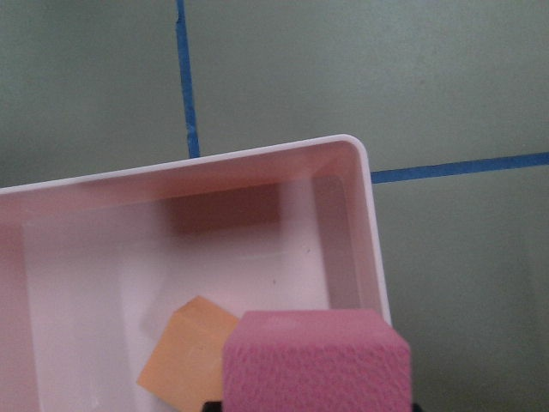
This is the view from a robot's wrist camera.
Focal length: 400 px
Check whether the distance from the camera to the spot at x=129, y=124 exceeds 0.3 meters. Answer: Yes
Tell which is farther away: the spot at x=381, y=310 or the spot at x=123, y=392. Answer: The spot at x=123, y=392
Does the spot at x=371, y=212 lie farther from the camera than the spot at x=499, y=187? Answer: No
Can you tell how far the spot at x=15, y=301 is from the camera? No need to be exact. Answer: Around 0.36 meters
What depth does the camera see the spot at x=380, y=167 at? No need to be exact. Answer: Around 0.34 meters
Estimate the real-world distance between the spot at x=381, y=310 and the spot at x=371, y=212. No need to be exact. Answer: Around 0.06 meters
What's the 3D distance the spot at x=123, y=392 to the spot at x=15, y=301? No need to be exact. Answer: Around 0.13 meters
